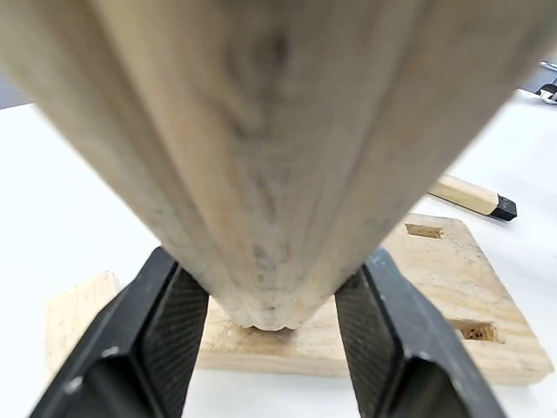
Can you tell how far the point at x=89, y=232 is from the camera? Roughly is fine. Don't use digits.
nineteen centimetres
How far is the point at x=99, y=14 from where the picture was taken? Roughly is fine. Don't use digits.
three centimetres
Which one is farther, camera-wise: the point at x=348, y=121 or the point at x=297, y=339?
the point at x=297, y=339
